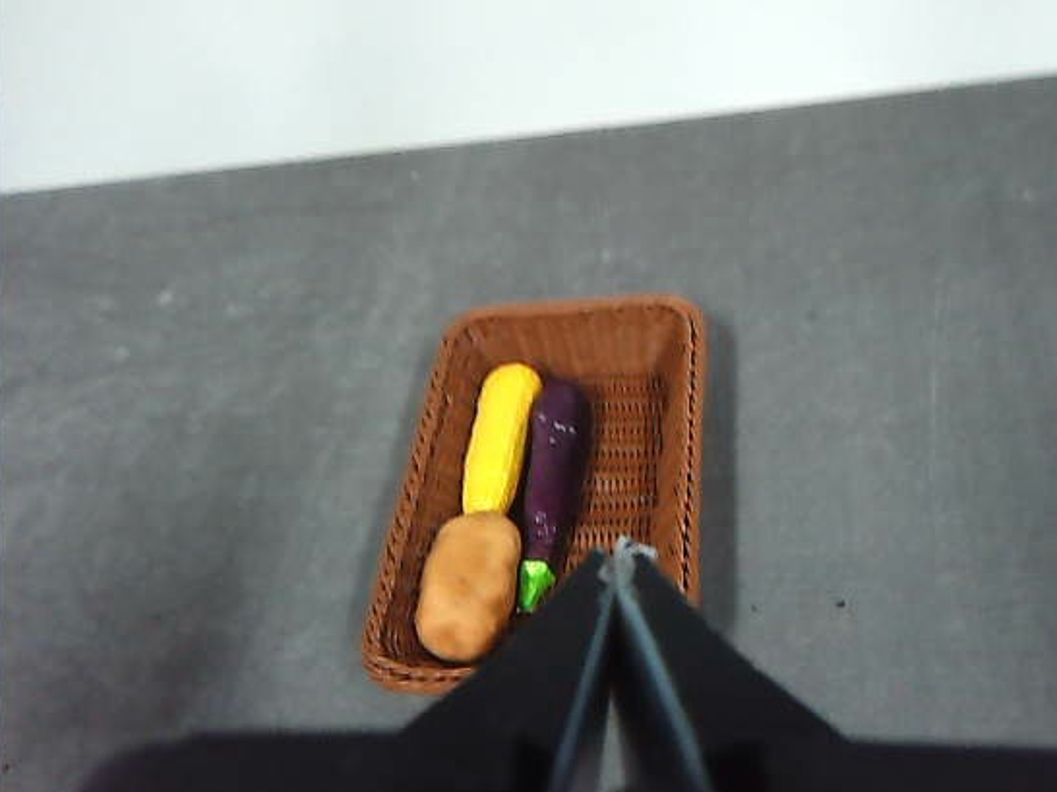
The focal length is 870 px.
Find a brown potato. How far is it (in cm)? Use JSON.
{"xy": [467, 587], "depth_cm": 50.8}
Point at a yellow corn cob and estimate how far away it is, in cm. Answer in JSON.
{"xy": [498, 434], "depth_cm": 58.9}
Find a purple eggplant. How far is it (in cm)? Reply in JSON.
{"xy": [554, 479], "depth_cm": 56.9}
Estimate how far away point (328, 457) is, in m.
0.659
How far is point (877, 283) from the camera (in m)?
0.685
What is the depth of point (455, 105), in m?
0.862
